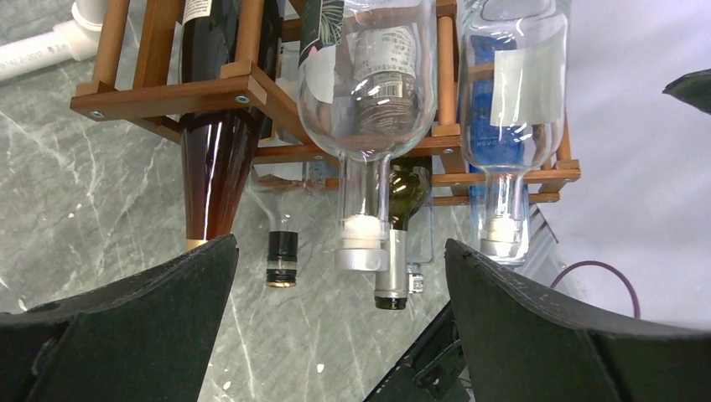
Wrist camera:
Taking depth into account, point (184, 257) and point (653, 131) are 601 millimetres apart.
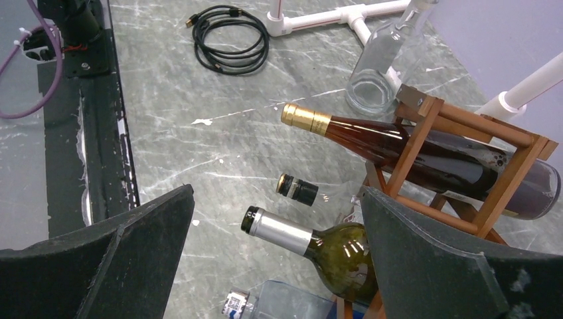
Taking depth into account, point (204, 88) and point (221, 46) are 112 millimetres apart.
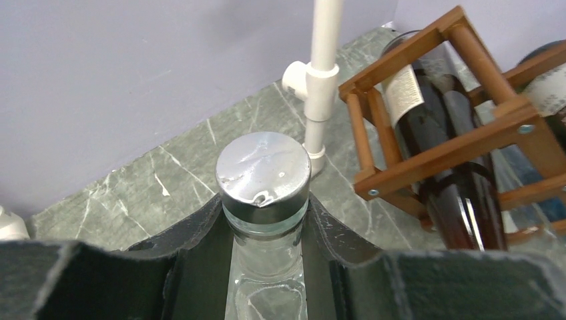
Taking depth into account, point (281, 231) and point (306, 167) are 27 millimetres apart.
